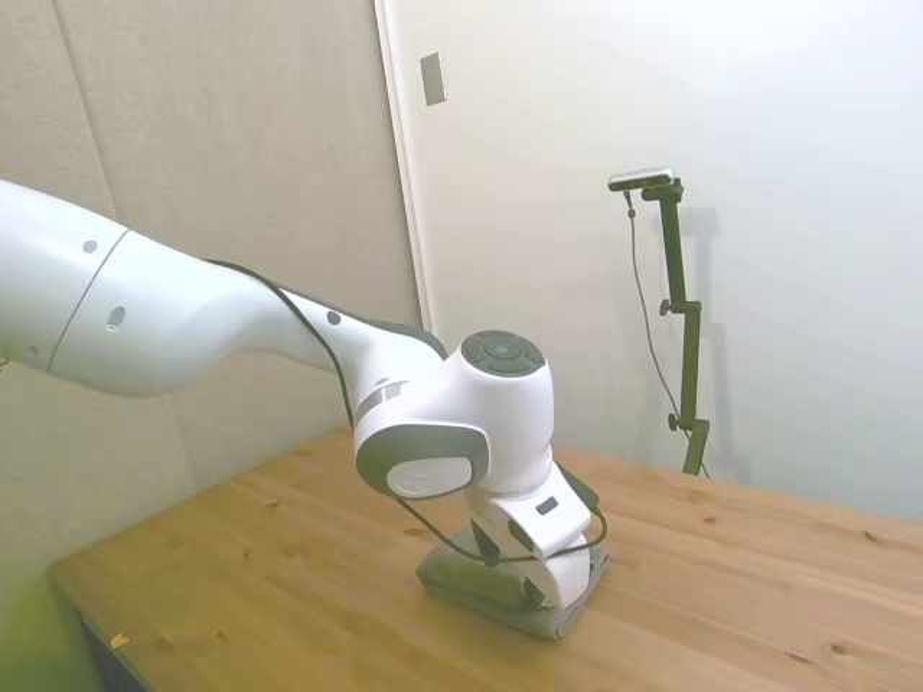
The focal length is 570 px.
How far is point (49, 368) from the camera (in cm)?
35.7
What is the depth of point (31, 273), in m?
0.326
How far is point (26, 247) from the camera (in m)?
0.327
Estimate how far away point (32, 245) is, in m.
0.328
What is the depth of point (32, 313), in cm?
33.0
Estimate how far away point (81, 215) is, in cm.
35.7
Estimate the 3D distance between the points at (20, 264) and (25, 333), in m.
0.041
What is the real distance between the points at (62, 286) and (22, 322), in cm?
3.1
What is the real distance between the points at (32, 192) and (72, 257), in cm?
5.6
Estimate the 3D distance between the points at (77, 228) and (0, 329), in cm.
7.3
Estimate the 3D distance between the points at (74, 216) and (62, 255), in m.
0.032
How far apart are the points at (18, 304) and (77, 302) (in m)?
0.029
